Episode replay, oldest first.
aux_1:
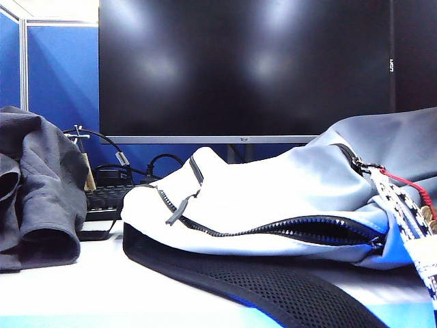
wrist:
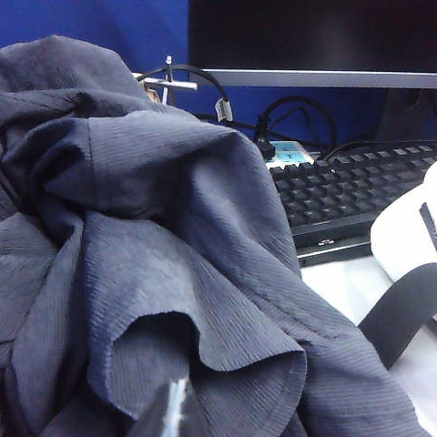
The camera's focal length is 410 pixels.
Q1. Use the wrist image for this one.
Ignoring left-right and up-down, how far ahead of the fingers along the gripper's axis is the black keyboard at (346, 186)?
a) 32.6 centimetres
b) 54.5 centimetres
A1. a) 32.6 centimetres

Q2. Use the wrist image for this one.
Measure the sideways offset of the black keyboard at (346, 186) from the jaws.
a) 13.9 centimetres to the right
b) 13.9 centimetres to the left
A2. a) 13.9 centimetres to the right

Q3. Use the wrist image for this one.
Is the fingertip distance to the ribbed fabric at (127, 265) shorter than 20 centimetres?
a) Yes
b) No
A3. a) Yes

